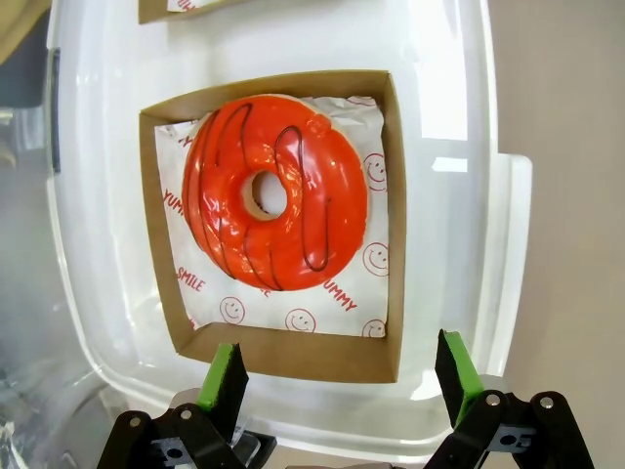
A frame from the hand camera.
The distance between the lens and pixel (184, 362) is 243 mm.
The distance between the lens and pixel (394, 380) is 165 mm.
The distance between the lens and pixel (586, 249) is 154 mm.
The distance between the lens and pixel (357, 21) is 148 mm.
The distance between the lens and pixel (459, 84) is 145 mm.
